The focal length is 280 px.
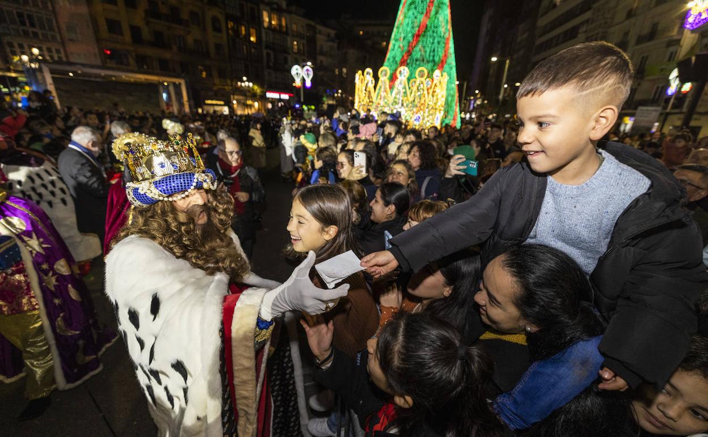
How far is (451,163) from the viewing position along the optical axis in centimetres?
416

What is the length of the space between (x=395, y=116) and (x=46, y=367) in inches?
589

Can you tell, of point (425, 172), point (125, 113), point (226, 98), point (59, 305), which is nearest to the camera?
point (59, 305)

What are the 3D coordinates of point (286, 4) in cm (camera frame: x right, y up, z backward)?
(-1274, 4049, -5241)

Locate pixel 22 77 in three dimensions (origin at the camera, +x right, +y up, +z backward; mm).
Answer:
(-31732, 13514, -26500)

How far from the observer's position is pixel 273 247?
614 cm

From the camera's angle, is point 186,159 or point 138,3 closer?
point 186,159

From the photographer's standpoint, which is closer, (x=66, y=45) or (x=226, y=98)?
(x=66, y=45)

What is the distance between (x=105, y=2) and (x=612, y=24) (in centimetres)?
5168

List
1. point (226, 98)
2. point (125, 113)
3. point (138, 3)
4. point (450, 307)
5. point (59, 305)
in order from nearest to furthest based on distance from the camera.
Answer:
point (450, 307), point (59, 305), point (125, 113), point (138, 3), point (226, 98)

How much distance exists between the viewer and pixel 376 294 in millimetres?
2680

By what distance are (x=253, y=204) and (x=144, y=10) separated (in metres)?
41.5

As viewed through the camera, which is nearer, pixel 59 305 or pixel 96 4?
pixel 59 305

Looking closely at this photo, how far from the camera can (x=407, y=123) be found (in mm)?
16672

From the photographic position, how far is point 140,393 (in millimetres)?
2904

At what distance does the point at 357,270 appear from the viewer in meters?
1.41

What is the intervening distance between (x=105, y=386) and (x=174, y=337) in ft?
8.72

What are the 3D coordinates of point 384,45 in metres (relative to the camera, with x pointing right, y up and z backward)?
(6.28, 35.11, -56.19)

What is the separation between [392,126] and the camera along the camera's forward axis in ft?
32.8

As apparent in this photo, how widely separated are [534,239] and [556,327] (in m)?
0.48

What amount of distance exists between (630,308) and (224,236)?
2552mm

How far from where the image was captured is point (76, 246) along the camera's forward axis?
4488 mm

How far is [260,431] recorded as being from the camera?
1.95 meters
